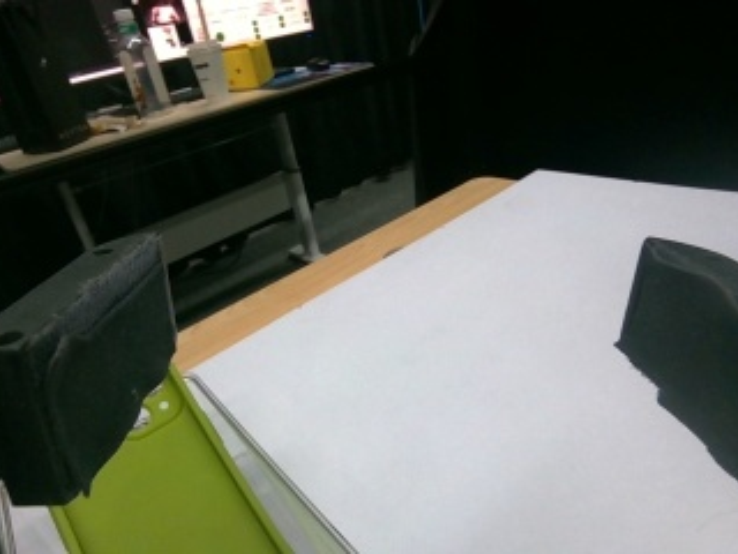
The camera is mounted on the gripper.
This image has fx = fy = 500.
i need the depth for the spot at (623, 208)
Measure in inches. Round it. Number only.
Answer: 21
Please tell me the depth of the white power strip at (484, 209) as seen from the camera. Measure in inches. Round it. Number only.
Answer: Not in frame
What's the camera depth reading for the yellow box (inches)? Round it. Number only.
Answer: 54
